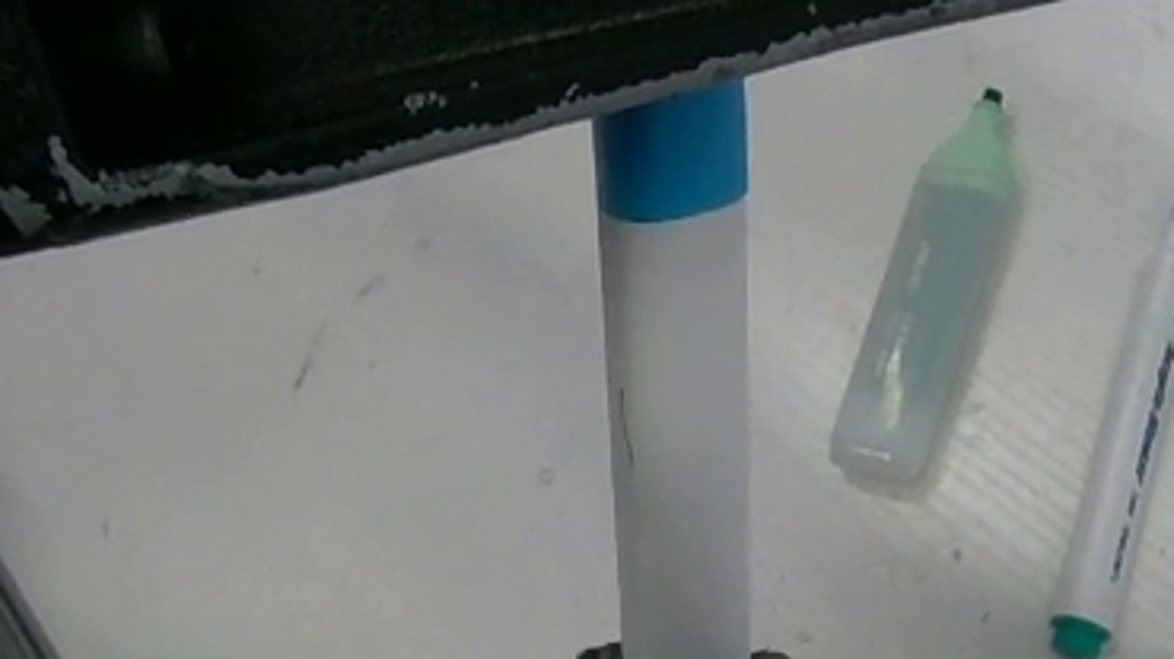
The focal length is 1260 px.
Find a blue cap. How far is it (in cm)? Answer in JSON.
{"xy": [669, 148], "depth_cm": 9.1}
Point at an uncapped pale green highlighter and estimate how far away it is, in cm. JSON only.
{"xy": [930, 288], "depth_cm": 29.7}
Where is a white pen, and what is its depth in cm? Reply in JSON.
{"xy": [676, 434], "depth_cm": 10.4}
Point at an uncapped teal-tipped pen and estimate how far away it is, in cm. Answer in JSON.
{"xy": [1127, 428], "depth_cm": 27.2}
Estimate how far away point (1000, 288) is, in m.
0.303
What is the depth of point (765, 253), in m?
0.331
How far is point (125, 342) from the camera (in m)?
0.417
